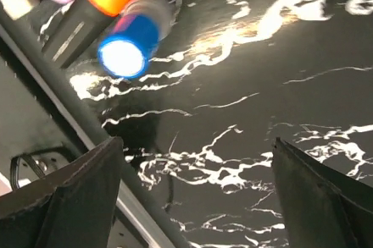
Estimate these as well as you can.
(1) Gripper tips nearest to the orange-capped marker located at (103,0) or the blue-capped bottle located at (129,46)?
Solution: The blue-capped bottle
